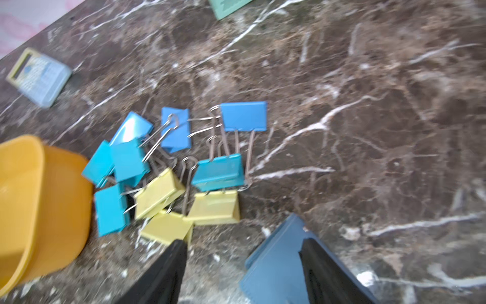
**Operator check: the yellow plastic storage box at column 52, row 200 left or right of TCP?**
left

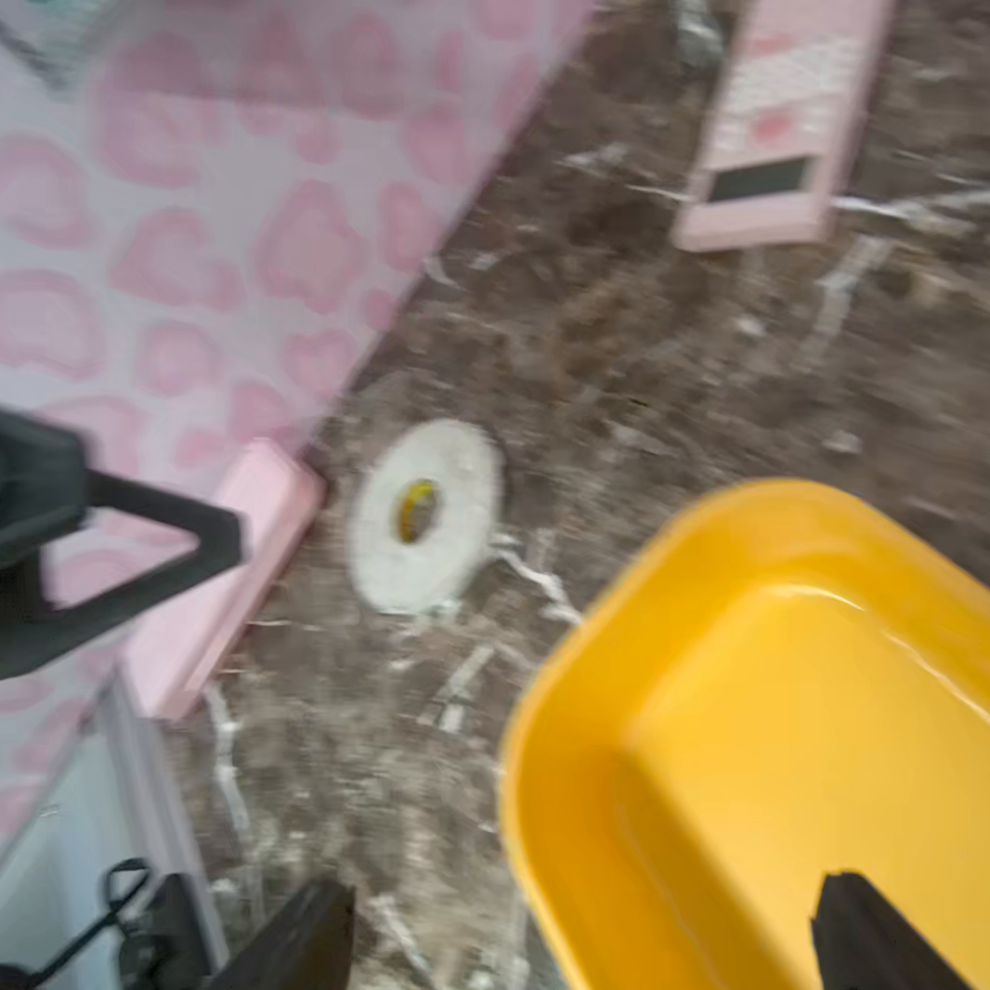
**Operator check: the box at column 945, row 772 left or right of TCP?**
right

